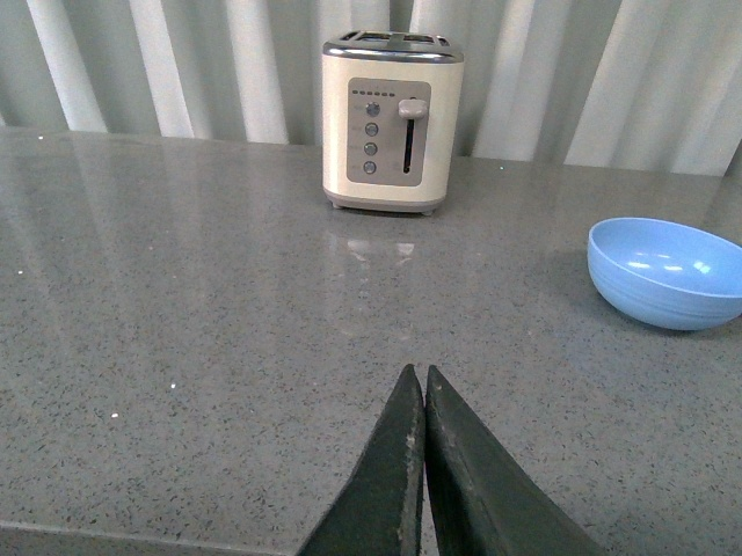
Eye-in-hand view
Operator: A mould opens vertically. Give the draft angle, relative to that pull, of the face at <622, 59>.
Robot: roughly 5°
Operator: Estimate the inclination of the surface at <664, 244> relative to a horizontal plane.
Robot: roughly 74°
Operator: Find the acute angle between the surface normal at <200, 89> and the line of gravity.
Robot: roughly 89°
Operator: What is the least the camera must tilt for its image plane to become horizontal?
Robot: roughly 59°
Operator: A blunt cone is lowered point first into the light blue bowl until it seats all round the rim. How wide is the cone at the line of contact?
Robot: roughly 0.127 m
